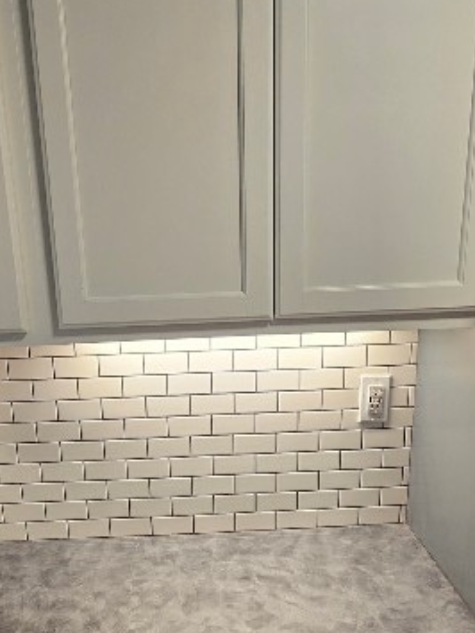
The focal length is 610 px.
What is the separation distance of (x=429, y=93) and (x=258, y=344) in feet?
2.18

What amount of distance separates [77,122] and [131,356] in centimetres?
61

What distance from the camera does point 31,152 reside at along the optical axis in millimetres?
1080

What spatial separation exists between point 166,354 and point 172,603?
1.91ft

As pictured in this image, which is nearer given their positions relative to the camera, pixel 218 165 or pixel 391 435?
pixel 218 165

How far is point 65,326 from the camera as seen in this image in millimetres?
1151

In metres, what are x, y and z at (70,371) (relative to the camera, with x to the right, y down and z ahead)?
(-0.42, 0.14, 1.49)

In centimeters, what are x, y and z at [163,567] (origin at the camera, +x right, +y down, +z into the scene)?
(-19, 63, 148)

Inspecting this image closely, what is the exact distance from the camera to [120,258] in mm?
1133

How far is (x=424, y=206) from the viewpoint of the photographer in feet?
3.89

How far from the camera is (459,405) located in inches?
53.9

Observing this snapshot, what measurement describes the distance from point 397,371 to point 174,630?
82 centimetres

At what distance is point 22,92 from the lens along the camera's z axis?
1.06 m

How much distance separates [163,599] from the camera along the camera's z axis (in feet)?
4.45

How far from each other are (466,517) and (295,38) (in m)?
1.02

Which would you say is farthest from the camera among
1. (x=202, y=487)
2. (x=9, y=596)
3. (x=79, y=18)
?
(x=202, y=487)

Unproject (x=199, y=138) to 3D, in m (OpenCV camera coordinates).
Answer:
(-0.07, -0.31, 1.11)

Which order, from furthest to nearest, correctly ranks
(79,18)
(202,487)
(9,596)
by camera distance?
1. (202,487)
2. (9,596)
3. (79,18)

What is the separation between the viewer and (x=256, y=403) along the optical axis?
1.56 meters

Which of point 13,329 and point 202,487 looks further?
point 202,487

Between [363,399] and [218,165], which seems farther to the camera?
[363,399]

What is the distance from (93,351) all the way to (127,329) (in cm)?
35

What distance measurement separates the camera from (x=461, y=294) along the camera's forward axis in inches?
48.2
